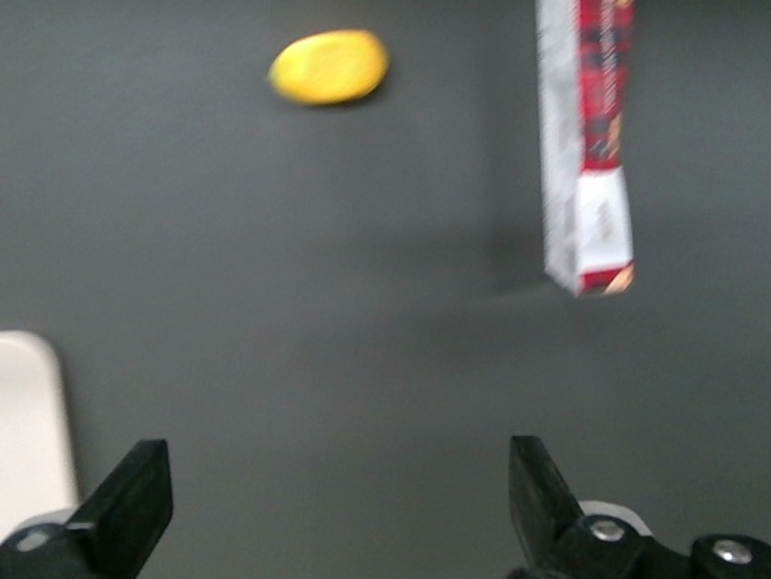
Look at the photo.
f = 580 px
Along the hand's own axes, what displacement gets it to the box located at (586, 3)? Report lengths in mm. Number only. Positive means left and up and forward. -> (-146, 174, 238)
